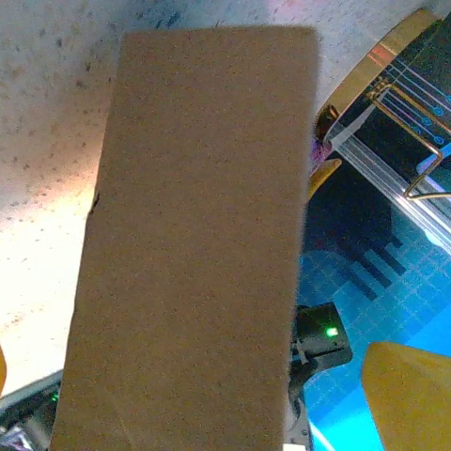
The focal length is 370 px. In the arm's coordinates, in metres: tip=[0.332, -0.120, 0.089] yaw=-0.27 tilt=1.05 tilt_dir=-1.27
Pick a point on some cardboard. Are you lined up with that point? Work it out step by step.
Cardboard: at (178, 357)
Going straight down, the gripper lands at: (2, 151)
Gap right in the image ≈ 0.001 m
Gap up in the image ≈ 0.013 m (measured in the arm's xy plane; from this camera angle, the point appears below the landing spot)
Image right, in the arm's axes = (cos(yaw), sin(yaw)) = (cos(-0.27), sin(-0.27)) = (0.964, -0.267)
Image up, in the arm's axes = (-sin(yaw), cos(yaw)) = (0.267, 0.964)
Move = gap right × image right + gap up × image up = 0.001 × (0.964, -0.267) + 0.013 × (0.267, 0.964) = (0.004, 0.012) m
New position = tip + move = (0.332, -0.120) + (0.004, 0.012) = (0.336, -0.108) m
Length of the move = √(0.004² + 0.012²) = 0.013 m
Lined up (within 0.02 m)? 0.013 < 0.02, so yes
